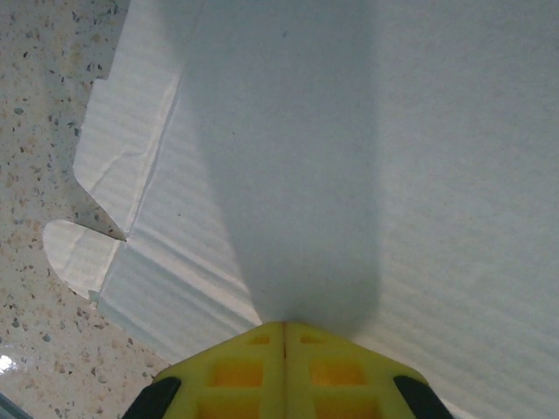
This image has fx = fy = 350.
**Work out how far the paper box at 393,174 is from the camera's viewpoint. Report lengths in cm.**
8.4

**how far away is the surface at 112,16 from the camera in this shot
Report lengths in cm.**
11.0

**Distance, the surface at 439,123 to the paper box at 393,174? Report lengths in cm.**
1.5

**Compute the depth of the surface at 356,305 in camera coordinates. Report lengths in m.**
0.088

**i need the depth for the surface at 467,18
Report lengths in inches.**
3.0

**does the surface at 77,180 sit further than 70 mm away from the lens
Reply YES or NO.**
YES

